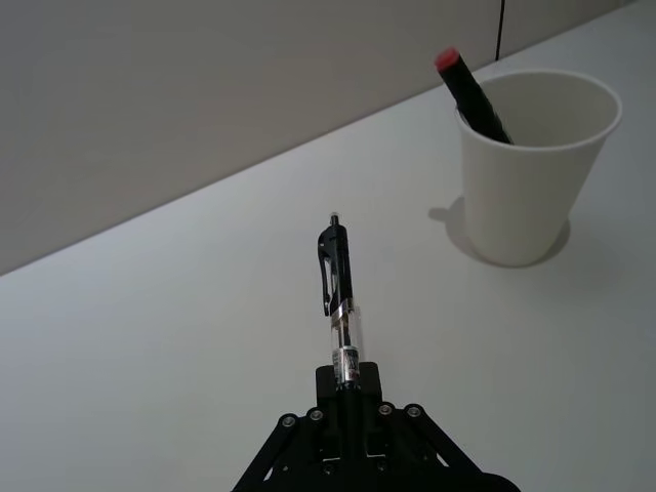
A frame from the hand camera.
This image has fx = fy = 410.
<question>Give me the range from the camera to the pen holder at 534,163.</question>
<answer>Around 9.6 inches</answer>
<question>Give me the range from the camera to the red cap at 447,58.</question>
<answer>Around 10.1 inches</answer>
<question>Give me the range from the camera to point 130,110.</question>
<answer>Around 14.6 inches</answer>
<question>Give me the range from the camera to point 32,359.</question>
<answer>Around 12.9 inches</answer>
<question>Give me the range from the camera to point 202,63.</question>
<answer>Around 14.6 inches</answer>
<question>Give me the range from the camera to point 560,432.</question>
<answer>Around 9.5 inches</answer>
